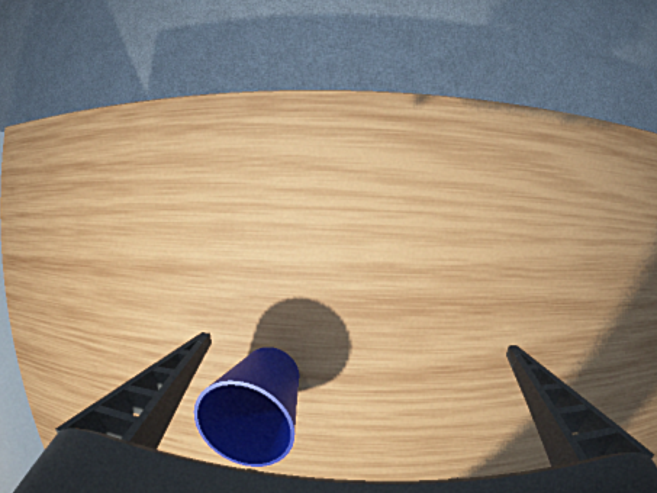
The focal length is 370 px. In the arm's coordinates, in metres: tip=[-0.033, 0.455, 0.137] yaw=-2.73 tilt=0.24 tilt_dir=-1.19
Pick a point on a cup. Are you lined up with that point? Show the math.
Cup: pixel (248, 412)
Where the gripper would land: (360, 258)
Error right in the picture: about -0.101 m
Error up in the picture: about -0.150 m
Picture right, in the arm's axes = (cos(yaw), sin(yaw)) = (cos(-2.73), sin(-2.73)) = (-0.916, -0.400)
Picture up, in the arm's axes = (-sin(yaw), cos(yaw)) = (0.400, -0.916)
Move = error right * picture right + error up * picture up = -0.101 * (-0.916, -0.400) + (-0.150) * (0.400, -0.916) = (0.033, 0.178) m
Target = tip + move = (-0.033, 0.455) + (0.033, 0.178) = (0.000, 0.633) m
Distance to move = sqrt(0.033^2 + 0.178^2) = 0.181 m
Lined up (within 0.02 m)? 0.181 >= 0.02, so no
